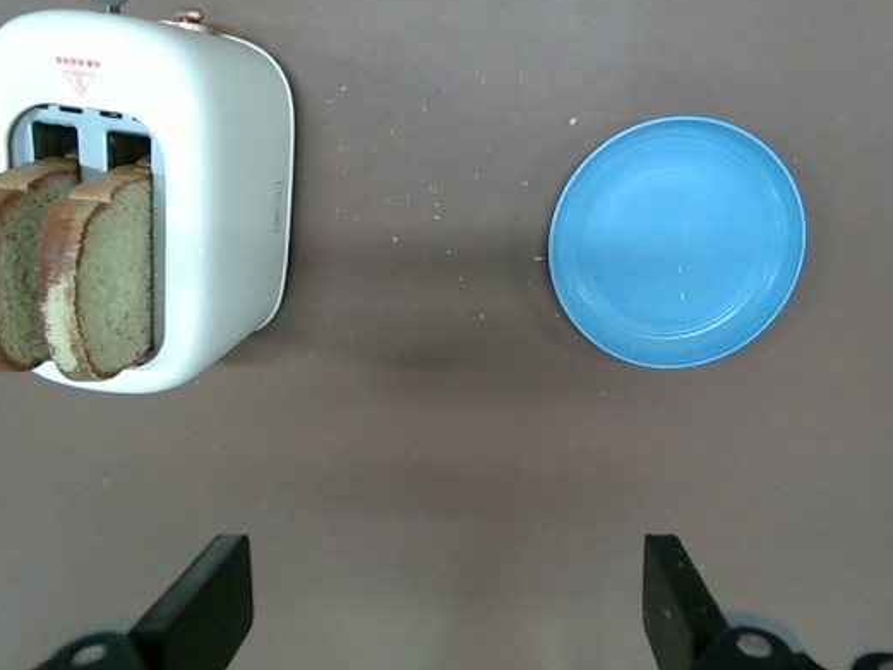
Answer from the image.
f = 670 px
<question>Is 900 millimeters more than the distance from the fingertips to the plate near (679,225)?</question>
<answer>Yes.</answer>
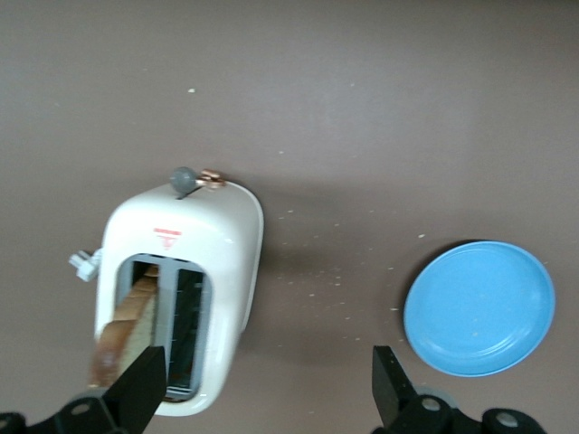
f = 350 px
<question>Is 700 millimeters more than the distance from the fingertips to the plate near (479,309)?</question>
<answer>Yes.</answer>
